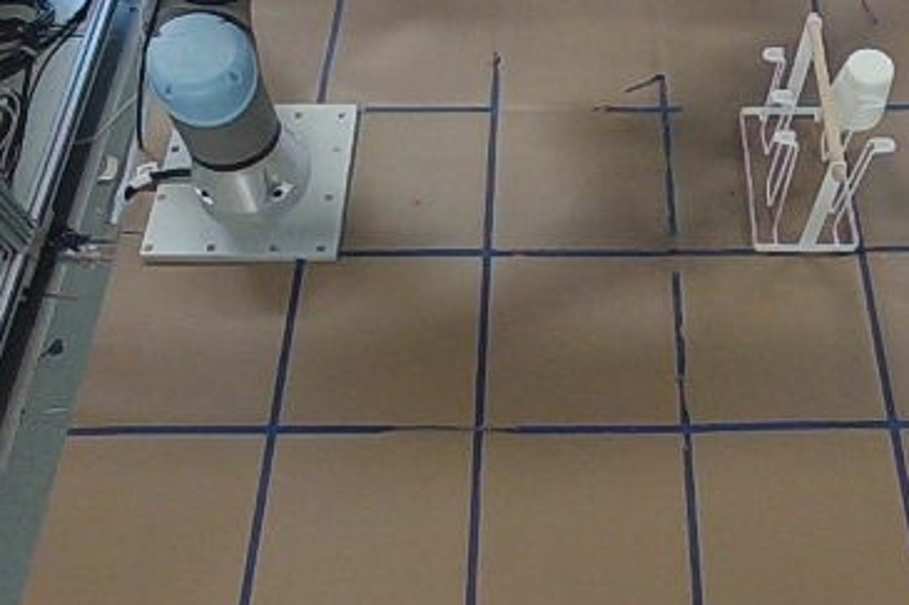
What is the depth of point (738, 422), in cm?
106.2
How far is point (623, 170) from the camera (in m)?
1.246
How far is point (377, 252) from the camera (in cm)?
118.3
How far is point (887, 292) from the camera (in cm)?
114.8
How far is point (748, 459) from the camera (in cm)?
104.4
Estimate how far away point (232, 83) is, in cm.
102.8
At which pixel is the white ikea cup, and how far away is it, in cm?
(862, 88), 112.0 cm
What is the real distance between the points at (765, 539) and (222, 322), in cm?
69.7
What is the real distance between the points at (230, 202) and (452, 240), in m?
0.285
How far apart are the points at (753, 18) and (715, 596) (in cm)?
85.4
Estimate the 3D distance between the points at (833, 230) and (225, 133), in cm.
75.6
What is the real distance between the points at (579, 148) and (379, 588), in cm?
62.8
